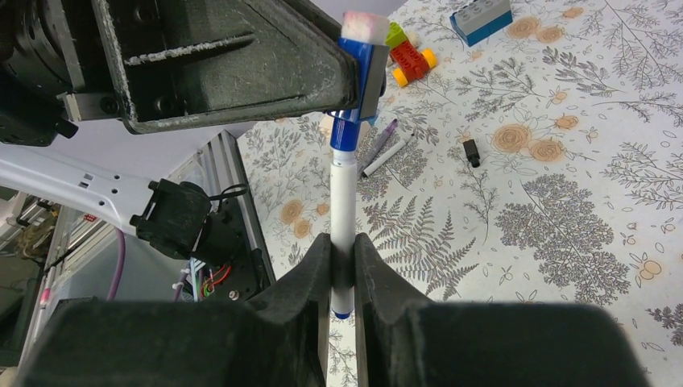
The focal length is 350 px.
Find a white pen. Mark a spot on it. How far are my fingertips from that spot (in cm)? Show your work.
Where the fingertips would meet: pixel (342, 240), depth: about 14.9 cm
White pen: pixel (402, 143), depth: about 45.8 cm
Ahead = object depth - fingertip depth = 45.8 - 14.9 = 30.9 cm
Right of the fingertips: about 7.6 cm
Down from the fingertips: about -9.0 cm
Straight-line distance = sqrt(ahead^2 + right^2 + down^2) = sqrt(30.9^2 + 7.6^2 + (-9.0)^2) = 33.1 cm
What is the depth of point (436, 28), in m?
0.549
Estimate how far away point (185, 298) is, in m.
0.529
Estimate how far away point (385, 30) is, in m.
0.098
